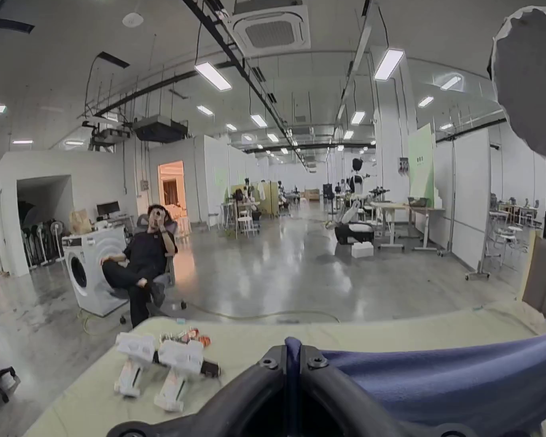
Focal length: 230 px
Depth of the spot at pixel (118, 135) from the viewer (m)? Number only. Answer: 5.709
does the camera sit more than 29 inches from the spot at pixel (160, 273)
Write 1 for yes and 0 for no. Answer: 1
